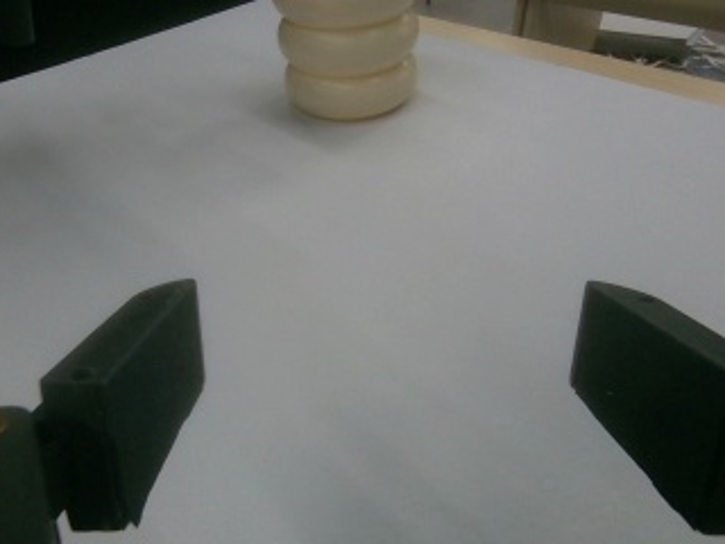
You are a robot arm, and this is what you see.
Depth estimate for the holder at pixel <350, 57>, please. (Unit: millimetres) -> 327 mm
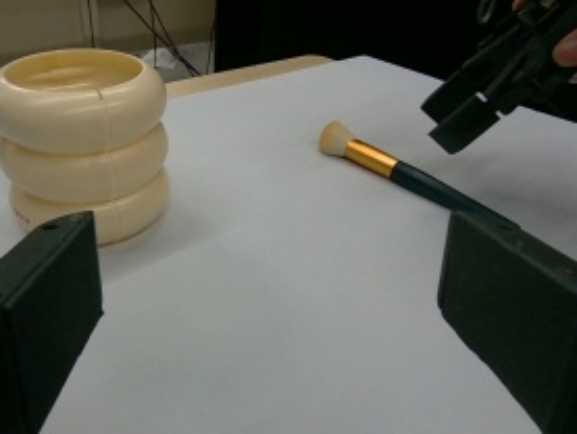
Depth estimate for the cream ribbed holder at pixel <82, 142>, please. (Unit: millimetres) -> 221 mm
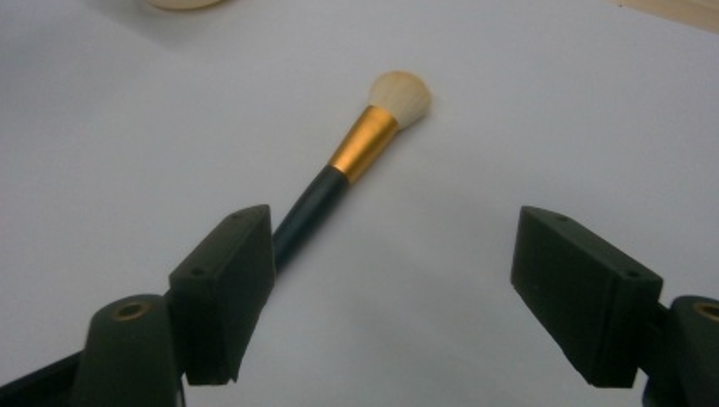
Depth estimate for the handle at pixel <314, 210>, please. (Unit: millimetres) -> 184 mm
